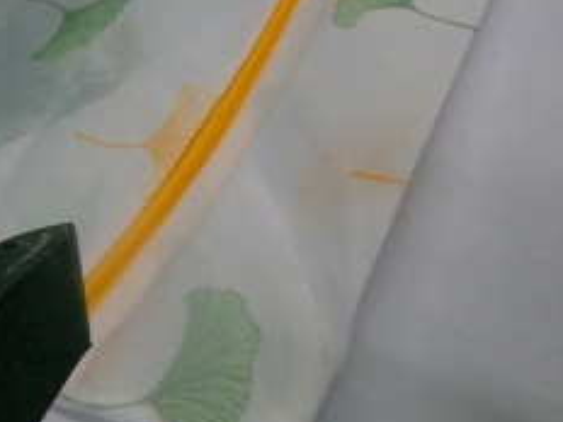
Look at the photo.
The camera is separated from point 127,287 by one hundred seventy-one millimetres.
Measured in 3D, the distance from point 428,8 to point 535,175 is ninety-four millimetres.
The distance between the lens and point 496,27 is one hundred ninety-six millimetres.
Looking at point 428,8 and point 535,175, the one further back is point 428,8.
